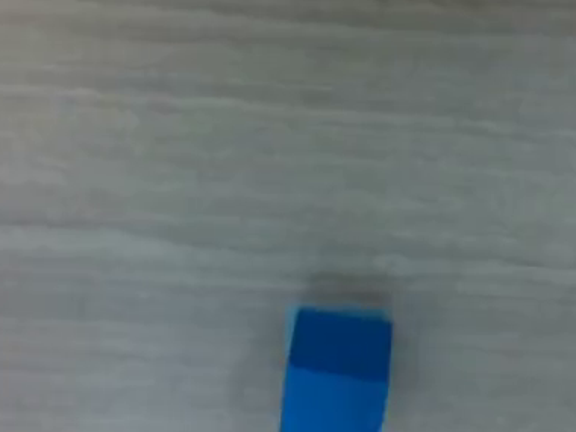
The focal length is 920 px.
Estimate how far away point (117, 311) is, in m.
0.251
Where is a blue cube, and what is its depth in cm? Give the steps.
Pixel: (338, 379)
Edges: (286, 376), (388, 386)
Apparent size = √((388 − 286)² + (386 − 376)²) = 102 px
Actual size ≈ 2.5 cm
Depth = focal length × actual size ÷ apparent size = 920 × 2.5 ÷ 102 = 22.5 cm
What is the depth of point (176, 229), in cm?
23.8
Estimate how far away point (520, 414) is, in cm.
25.6
